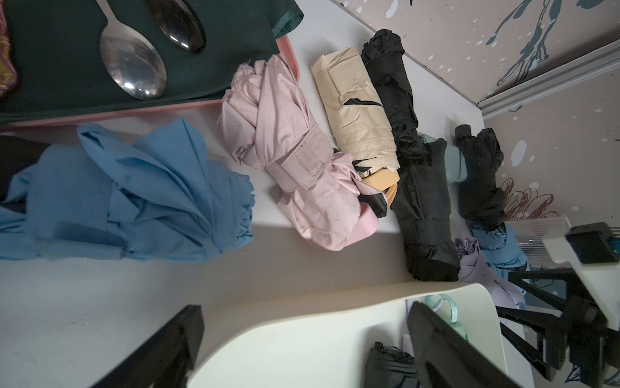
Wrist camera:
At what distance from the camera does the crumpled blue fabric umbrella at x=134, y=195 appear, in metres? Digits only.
0.118
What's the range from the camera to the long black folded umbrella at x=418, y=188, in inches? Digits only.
11.3
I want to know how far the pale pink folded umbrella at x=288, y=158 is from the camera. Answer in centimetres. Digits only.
17.9
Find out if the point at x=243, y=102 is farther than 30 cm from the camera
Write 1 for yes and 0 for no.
0
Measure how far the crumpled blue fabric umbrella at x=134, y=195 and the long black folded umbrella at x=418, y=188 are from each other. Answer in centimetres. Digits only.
29.5
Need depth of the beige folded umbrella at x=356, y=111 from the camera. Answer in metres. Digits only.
0.254
